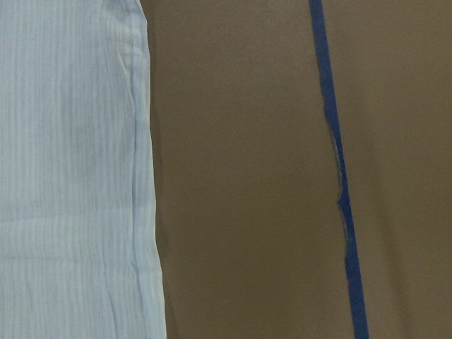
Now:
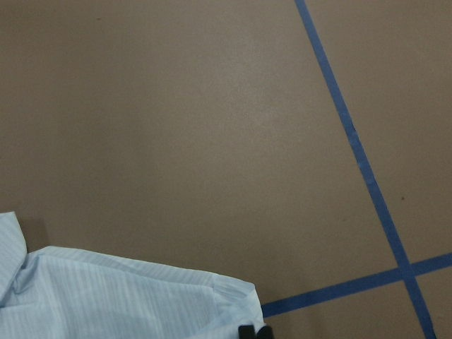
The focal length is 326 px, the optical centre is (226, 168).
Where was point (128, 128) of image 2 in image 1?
out of view
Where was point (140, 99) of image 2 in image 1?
out of view
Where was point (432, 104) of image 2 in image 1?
out of view
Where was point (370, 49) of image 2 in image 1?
out of view
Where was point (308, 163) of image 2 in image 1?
out of view
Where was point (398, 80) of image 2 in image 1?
out of view
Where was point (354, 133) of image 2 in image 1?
out of view
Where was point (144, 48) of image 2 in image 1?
out of view
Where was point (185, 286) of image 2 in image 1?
out of view
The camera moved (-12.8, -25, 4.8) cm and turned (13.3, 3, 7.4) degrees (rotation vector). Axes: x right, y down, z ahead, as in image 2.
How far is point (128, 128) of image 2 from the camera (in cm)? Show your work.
Match in image 1: out of view, so can't triangulate
Depth ≈ 31.2 cm
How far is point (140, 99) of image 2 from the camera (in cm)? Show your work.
Match in image 1: out of view, so can't triangulate
Depth ≈ 32.2 cm
